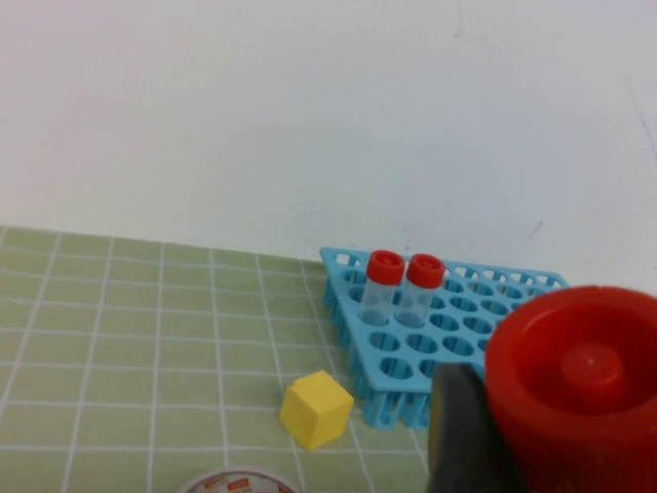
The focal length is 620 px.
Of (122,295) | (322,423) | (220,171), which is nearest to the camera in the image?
(322,423)

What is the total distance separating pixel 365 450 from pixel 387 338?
0.094 m

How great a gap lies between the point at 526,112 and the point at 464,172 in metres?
0.087

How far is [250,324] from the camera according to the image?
0.576 metres

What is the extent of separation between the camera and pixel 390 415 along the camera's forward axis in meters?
0.489

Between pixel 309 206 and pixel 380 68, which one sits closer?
pixel 380 68

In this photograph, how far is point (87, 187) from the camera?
2.060ft

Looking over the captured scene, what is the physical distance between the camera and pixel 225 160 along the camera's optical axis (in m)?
0.636

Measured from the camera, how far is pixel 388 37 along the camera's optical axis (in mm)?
599

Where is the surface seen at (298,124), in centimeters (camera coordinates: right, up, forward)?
(-3.1, 12.8, 62.9)

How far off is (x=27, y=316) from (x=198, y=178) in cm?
21.3

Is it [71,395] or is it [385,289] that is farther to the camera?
[385,289]

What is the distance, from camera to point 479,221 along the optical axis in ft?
2.373

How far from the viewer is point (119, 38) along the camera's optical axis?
1.840ft

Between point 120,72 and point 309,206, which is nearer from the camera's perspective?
point 120,72

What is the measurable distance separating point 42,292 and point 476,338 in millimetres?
379

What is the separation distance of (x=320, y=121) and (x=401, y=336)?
9.54 inches

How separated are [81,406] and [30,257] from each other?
213 mm

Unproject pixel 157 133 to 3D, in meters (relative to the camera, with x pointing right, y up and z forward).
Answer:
(-0.166, 0.116, 0.611)

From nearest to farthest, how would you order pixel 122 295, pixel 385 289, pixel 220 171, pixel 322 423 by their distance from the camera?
pixel 322 423 → pixel 385 289 → pixel 122 295 → pixel 220 171

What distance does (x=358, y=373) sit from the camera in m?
0.517

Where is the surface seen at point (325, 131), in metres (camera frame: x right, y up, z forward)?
(-0.003, 0.123, 0.638)

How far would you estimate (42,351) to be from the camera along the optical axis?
1.583ft
